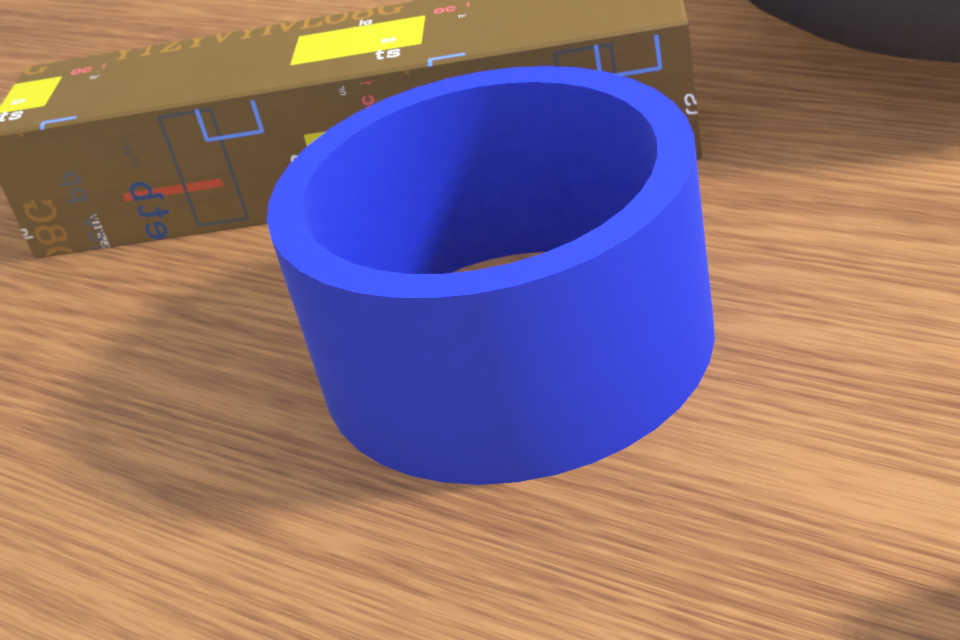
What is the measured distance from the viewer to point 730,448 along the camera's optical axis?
273 millimetres

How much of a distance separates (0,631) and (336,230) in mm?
111

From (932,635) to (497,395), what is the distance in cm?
9.0

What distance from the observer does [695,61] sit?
0.409 metres

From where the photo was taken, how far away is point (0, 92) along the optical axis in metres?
0.492

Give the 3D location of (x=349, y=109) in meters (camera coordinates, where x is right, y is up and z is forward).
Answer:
(-0.034, 0.056, 0.357)

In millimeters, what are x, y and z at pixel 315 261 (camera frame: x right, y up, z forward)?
(-33, 12, 268)

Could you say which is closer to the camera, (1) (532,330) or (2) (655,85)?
(1) (532,330)

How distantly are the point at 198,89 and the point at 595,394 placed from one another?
15.6cm

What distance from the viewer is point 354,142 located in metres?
0.309

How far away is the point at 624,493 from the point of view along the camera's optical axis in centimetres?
26.8

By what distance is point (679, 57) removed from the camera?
345 mm

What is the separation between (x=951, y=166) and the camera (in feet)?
1.111

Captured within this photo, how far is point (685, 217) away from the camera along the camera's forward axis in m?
0.269

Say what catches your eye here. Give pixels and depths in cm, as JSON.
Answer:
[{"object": "box", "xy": [272, 98], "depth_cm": 35.5}]

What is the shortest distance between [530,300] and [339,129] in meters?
0.084

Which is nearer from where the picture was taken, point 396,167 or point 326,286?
point 326,286
